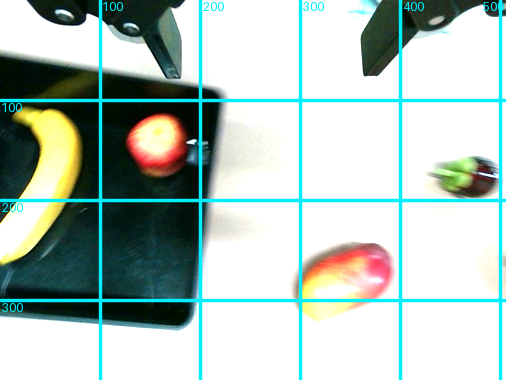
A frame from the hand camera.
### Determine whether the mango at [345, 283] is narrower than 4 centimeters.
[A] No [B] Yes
A

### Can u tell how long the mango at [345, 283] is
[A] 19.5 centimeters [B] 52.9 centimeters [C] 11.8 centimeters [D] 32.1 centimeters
C

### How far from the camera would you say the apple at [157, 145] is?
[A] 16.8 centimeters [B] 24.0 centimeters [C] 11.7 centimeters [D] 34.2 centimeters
D

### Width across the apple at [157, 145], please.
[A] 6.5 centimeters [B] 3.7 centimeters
A

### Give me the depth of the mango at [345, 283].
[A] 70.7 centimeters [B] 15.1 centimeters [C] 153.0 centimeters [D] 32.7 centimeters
D

